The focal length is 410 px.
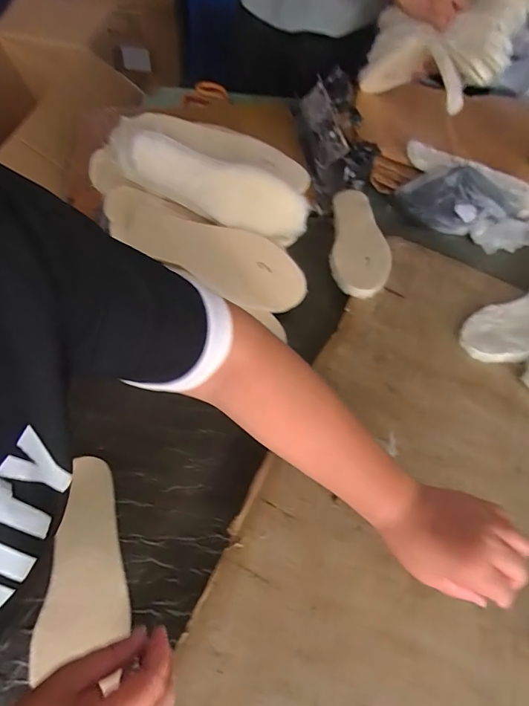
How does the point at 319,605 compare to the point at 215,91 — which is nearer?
the point at 319,605

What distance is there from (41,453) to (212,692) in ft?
0.82

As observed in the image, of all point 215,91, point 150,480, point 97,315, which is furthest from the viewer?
point 215,91

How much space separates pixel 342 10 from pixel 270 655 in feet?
3.81

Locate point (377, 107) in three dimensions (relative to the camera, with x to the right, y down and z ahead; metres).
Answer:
(0.266, -0.581, 0.981)

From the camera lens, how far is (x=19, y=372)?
0.24 meters

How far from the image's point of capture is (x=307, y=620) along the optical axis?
38.9 cm

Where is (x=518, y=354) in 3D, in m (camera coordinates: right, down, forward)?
(0.383, 0.002, 0.626)

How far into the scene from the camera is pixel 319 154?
823mm

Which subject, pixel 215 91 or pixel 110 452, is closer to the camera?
pixel 110 452

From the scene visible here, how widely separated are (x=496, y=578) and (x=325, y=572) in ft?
0.51

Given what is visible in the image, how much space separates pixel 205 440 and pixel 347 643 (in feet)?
0.93

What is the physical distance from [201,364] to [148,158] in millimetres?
427

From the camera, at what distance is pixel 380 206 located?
3.017 ft

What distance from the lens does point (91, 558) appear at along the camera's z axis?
18.77 inches

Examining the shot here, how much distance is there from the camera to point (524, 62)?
117.9cm

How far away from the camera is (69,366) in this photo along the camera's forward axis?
0.26m

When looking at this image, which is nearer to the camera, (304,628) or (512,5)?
(304,628)

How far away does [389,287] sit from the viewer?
2.258 ft

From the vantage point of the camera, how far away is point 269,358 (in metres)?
0.36

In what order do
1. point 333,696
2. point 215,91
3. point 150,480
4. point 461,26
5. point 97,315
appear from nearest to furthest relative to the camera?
point 97,315 → point 333,696 → point 150,480 → point 461,26 → point 215,91

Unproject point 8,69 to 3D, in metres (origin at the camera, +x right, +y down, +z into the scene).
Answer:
(-0.666, -0.738, 1.079)

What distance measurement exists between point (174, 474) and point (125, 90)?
992mm
